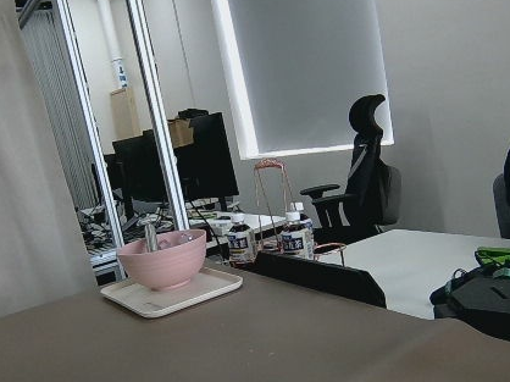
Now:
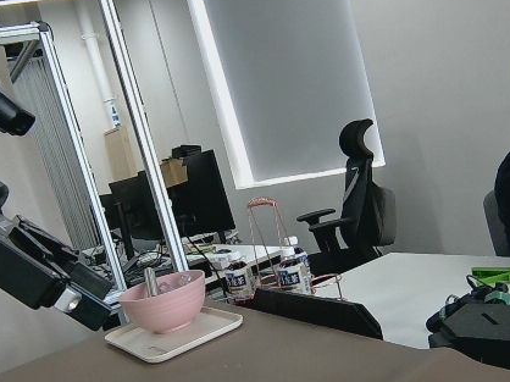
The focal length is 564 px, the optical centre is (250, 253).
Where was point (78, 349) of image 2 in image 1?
[72, 301]
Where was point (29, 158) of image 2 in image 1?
[34, 106]
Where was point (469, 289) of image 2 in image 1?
[477, 265]
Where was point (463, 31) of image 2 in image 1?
[485, 9]
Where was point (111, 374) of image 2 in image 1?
[106, 326]
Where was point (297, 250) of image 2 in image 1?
[302, 216]
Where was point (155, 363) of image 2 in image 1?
[151, 318]
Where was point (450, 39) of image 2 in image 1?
[471, 18]
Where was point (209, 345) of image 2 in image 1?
[207, 304]
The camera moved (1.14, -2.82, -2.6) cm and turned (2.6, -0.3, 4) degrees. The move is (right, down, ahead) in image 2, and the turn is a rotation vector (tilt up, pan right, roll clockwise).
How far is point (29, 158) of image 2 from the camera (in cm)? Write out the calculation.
In image 1: (34, 106)
Lens distortion: small
With the camera's turn undone = (34, 106) rotated by (-2.6, 0.3, -4) degrees = (31, 148)
Parallax in y = 148 − 158 = -10 px
Pixels from centre = 148 − 253 = -105 px
Depth = (focal length × move down − pixels from centre × move ahead) / parallax = (564 × (-2.82) − (-105) × (-2.6)) / (-10) = (-1590.48 − 273) / (-10) = -1863.48 / (-10) = 186.3 cm
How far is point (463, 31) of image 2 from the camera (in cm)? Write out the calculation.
In image 1: (485, 9)
Lens distortion: small
With the camera's turn undone = (485, 9) rotated by (-2.6, 0.3, -4) degrees = (468, 23)
Parallax in y = 23 − 31 = -8 px, too small to triangulate
Estimated depth ≈ 269.0 cm
